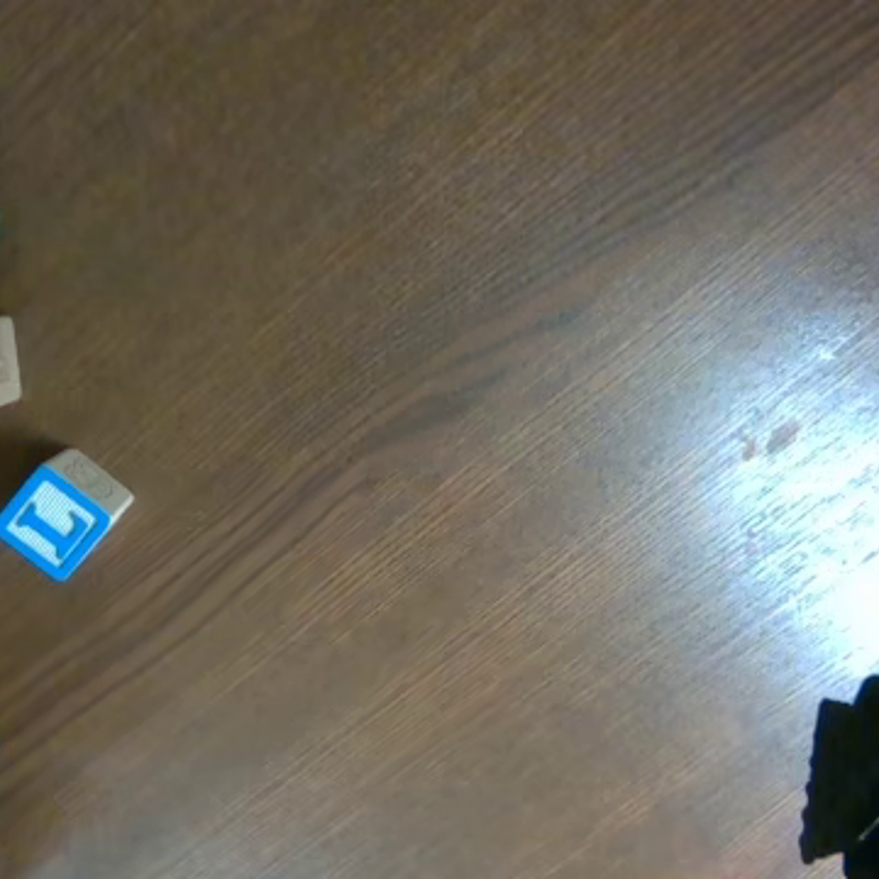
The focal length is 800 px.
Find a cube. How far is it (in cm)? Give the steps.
Location: (69, 501)
Edges: (26, 558), (99, 467)
Size in pixels = √((99 - 26)² + (558 - 467)²) = 117 px
Actual size ≈ 4.0 cm
Distance = focal length × actual size / size in pixels = 800 × 4.0 / 117 = 27.4 cm
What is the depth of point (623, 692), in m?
0.319
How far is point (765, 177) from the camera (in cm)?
28.1
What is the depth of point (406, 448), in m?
0.296
